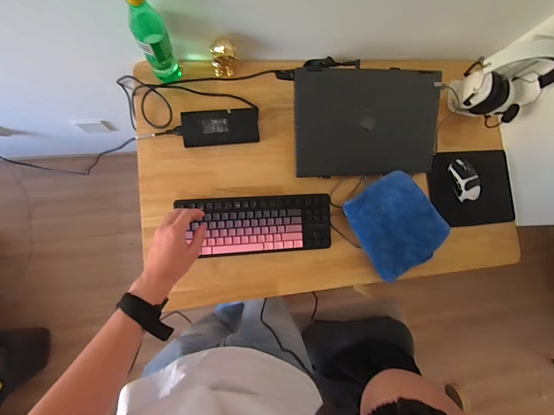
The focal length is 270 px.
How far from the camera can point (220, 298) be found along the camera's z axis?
0.639 meters

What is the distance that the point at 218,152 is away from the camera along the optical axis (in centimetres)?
66.8

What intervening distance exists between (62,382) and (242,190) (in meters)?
0.464

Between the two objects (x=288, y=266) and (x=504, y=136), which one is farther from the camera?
(x=504, y=136)

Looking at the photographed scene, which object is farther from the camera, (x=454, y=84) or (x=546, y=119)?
(x=454, y=84)

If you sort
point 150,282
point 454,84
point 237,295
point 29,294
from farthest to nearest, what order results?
point 29,294 → point 454,84 → point 237,295 → point 150,282

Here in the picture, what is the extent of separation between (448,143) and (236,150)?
56.9 cm

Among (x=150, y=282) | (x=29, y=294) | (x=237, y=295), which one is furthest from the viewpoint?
(x=29, y=294)

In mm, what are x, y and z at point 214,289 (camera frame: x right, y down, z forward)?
(-147, 190, 633)

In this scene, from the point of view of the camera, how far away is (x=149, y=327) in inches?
14.98

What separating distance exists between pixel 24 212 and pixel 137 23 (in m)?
1.223

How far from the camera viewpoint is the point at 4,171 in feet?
3.829

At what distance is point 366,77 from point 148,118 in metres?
0.529

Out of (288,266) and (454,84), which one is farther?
(454,84)

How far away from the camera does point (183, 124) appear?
639 mm

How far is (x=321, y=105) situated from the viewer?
2.152ft

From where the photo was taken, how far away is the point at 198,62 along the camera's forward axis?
2.238ft

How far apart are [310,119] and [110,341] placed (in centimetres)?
58.0

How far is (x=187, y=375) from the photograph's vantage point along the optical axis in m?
0.413

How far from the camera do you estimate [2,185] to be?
1.178 m

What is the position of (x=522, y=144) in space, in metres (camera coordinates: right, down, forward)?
(0.659, -0.169, 0.730)

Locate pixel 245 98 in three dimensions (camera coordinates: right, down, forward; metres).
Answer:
(-0.079, -0.279, 0.694)

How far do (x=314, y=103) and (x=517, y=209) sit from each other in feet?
2.098
